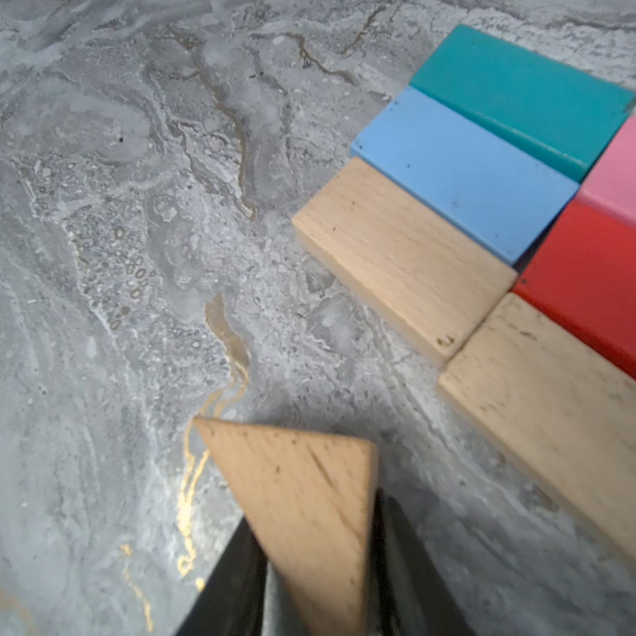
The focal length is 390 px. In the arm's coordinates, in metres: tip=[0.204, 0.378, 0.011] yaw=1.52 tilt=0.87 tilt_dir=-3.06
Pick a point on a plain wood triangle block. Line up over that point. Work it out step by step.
Plain wood triangle block: at (309, 504)
Spot straight below the gripper: (328, 523)
Offset right in the image ≈ -0.001 m
Offset up in the image ≈ 0.005 m
Image right, in the arm's axes = (cos(yaw), sin(yaw)) = (cos(1.52), sin(1.52)) = (0.051, 0.999)
Image up, in the arm's axes = (-sin(yaw), cos(yaw)) = (-0.999, 0.051)
Move = offset right × image right + offset up × image up = -0.001 × (0.051, 0.999) + 0.005 × (-0.999, 0.051) = (-0.005, -0.001) m
New position = tip + move = (0.204, 0.378) + (-0.005, -0.001) = (0.199, 0.377) m
Length of the move = √((-0.005)² + (-0.001)²) = 0.005 m
Lined up before the move (within 0.02 m)? 0.005 < 0.02, so yes
